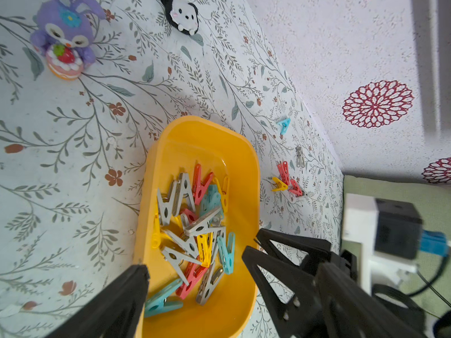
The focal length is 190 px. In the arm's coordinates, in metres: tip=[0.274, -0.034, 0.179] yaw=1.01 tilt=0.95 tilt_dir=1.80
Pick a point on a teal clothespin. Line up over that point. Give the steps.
Teal clothespin: at (157, 305)
Where the gripper would land: (150, 240)
Offset right in the picture ≈ 0.032 m
Offset up in the picture ≈ -0.081 m
Picture right, in the arm's axes = (cos(yaw), sin(yaw)) = (cos(1.01), sin(1.01)) = (0.532, 0.847)
Picture up, in the arm's axes = (-sin(yaw), cos(yaw)) = (-0.847, 0.532)
Move = offset right · picture right + offset up · picture up = 0.032 · (0.532, 0.847) + (-0.081) · (-0.847, 0.532) = (0.086, -0.016) m
Target = tip + move = (0.274, -0.034) + (0.086, -0.016) = (0.360, -0.050) m
Distance to move = √(0.086² + (-0.016)²) = 0.087 m
Lined up already (within 0.02 m)? 0.087 ≥ 0.02, so no
